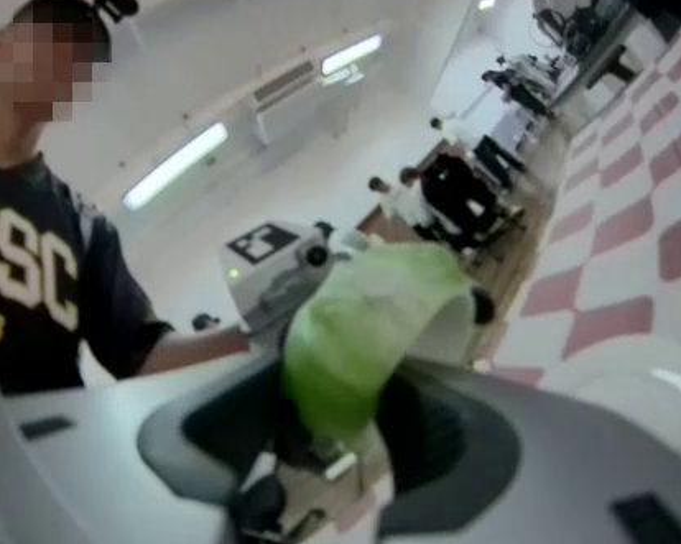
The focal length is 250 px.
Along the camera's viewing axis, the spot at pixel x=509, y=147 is 12.5 ft out.
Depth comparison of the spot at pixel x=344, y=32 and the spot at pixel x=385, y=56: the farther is the spot at pixel x=385, y=56.
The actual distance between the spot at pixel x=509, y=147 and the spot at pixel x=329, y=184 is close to 11.4 ft.
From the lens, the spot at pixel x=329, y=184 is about 12.4 ft away.
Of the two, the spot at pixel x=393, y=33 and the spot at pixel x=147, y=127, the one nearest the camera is the spot at pixel x=147, y=127.
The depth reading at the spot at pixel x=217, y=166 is 9.7 ft.
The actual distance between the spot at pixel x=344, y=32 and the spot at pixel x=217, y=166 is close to 9.0 ft.
